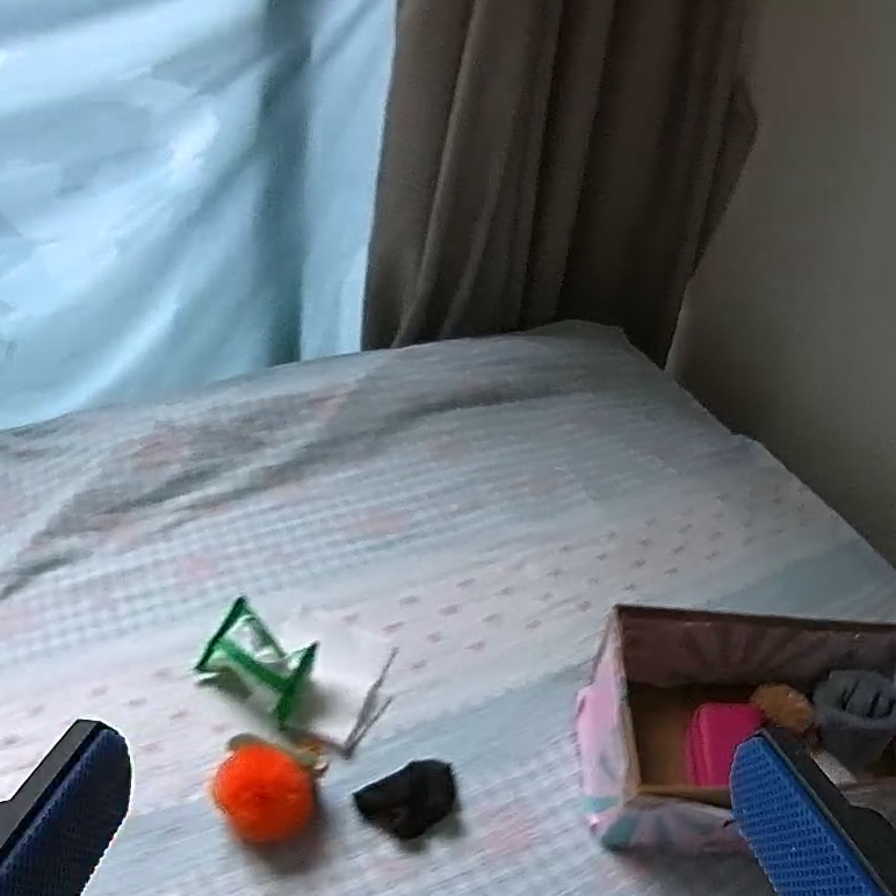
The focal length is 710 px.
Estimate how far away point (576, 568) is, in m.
0.77
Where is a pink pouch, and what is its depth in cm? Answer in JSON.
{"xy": [719, 742], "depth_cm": 55.5}
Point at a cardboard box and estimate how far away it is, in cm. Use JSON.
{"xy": [602, 734], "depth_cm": 54.3}
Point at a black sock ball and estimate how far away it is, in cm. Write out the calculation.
Position in the image: (411, 797)
Edges: (369, 825), (457, 778)
Apparent span = sqrt((457 - 369)**2 + (825 - 778)**2) = 100 px
Real span ~ 7.9 cm
Distance = focal length * real span / apparent span = 710 * 7.9 / 100 = 56.1 cm
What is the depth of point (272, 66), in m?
0.78
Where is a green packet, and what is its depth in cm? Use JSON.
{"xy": [254, 654], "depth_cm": 60.4}
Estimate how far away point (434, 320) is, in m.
1.00
